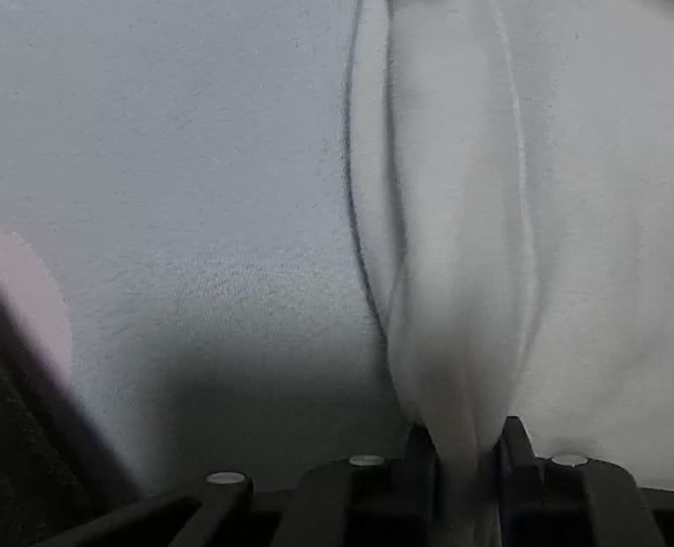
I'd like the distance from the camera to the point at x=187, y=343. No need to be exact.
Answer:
7 inches
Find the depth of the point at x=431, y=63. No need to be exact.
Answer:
6 inches
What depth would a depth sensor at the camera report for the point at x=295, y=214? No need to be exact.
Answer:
7 inches
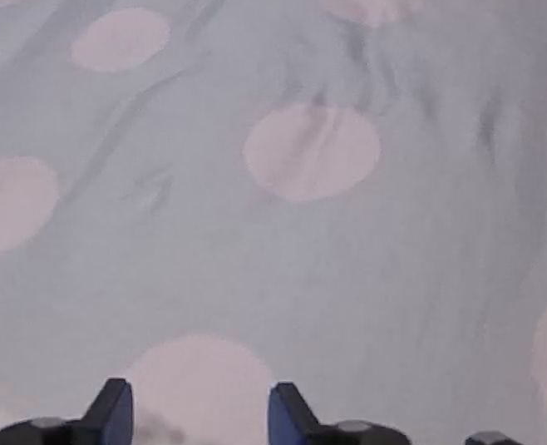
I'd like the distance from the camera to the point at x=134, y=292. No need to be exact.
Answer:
11 inches
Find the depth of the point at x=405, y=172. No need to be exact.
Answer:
12 inches
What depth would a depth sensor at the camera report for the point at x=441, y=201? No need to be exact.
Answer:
12 inches
